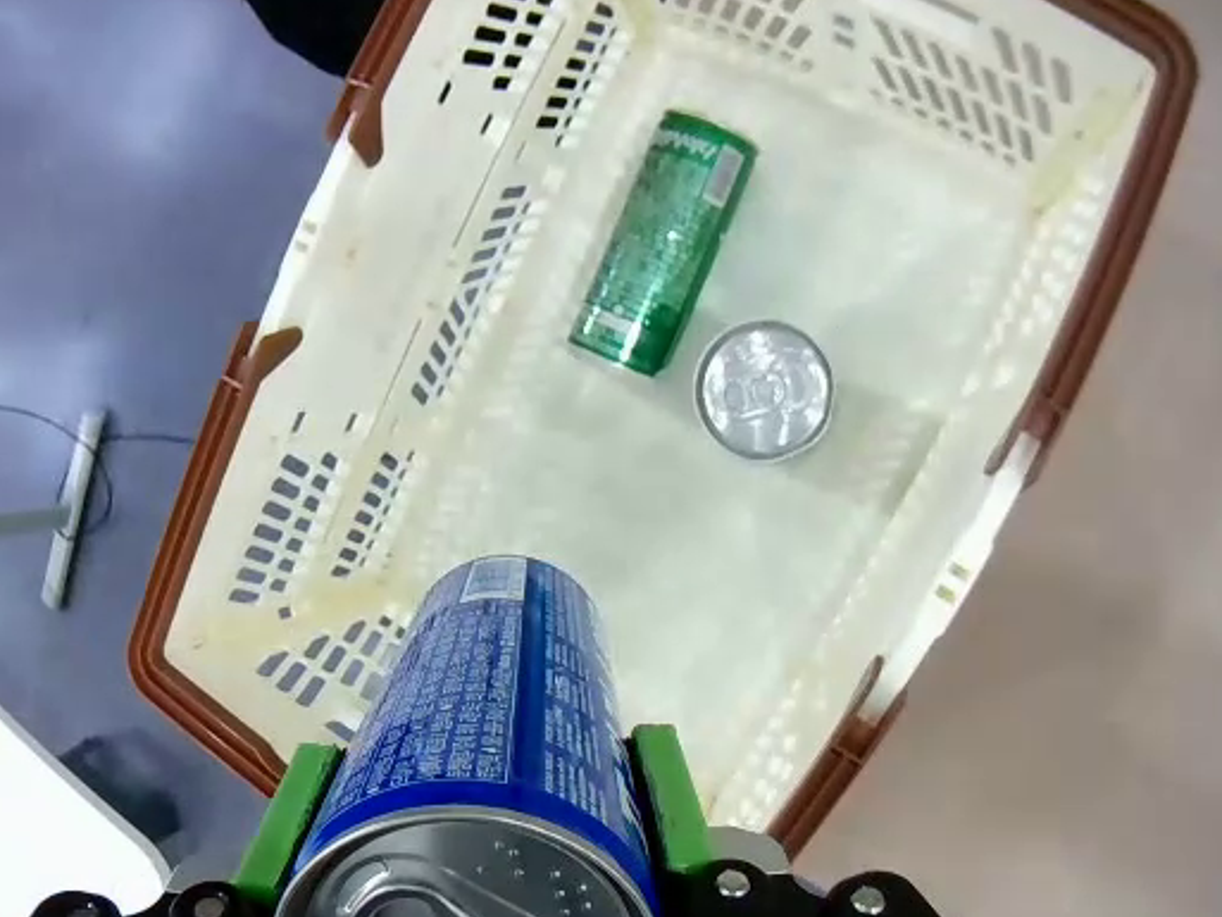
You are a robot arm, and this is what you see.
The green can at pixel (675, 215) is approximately 4.8 cm in width.
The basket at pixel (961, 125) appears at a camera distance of 31.9 cm.
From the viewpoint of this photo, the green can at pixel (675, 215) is 38.0 cm away.
